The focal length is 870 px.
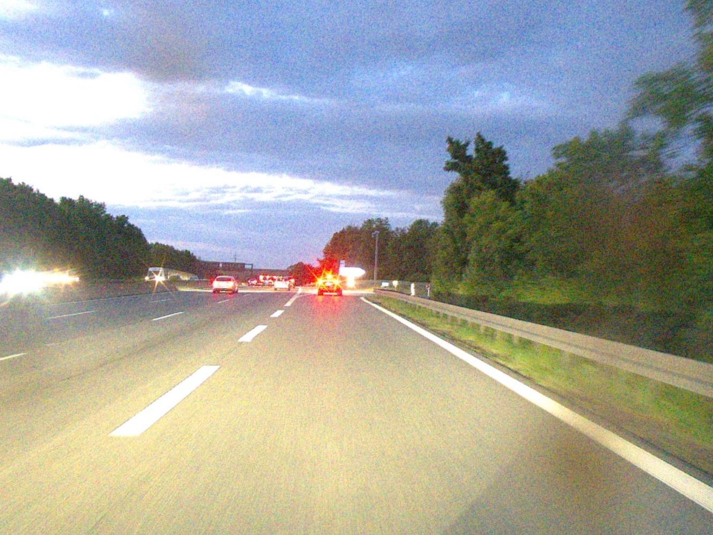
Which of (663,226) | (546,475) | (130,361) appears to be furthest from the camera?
(663,226)

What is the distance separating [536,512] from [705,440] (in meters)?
3.43

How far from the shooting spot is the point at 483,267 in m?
39.2

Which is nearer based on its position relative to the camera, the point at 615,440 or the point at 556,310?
the point at 615,440

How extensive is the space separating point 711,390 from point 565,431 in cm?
142

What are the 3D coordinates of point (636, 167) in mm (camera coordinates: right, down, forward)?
(10166, -3463, 31606)

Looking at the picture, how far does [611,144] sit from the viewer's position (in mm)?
31855

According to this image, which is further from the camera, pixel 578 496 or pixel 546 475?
pixel 546 475

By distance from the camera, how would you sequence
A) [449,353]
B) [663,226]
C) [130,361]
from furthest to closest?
[663,226] → [449,353] → [130,361]

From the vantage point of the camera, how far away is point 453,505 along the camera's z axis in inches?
228

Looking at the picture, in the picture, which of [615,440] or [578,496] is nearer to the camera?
[578,496]

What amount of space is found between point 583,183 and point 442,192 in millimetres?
23533

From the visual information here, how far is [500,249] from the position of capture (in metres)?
38.1

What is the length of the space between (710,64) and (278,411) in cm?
1230

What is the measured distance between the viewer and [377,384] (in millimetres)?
12333

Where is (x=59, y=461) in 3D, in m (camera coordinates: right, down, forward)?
(-2.43, 1.52, 7.07)

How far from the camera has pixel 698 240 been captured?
16888mm

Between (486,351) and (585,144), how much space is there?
48.5 feet

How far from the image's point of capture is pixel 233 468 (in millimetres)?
6760

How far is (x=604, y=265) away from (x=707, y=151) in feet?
22.6

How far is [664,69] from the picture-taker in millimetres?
17288

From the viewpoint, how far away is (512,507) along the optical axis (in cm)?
572

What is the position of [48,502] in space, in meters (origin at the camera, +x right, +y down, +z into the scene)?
(-2.07, 1.50, 5.77)
